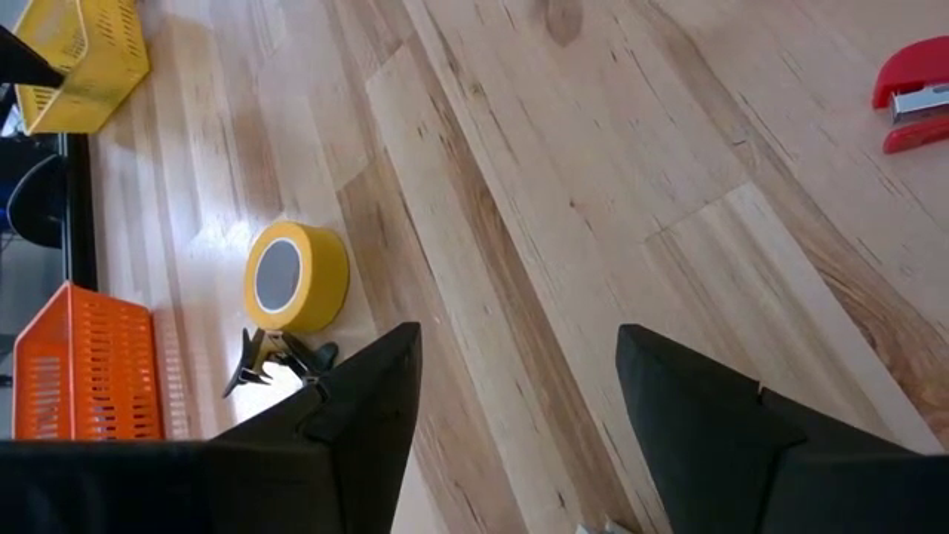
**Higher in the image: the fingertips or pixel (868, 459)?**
The fingertips.

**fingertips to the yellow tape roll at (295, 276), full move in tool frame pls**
10.7 cm to the left; 3.3 cm down; 14.0 cm forward.

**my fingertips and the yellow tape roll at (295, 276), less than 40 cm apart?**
Yes.

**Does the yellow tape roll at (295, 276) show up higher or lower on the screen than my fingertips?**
Higher.

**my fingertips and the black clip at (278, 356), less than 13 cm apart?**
No.

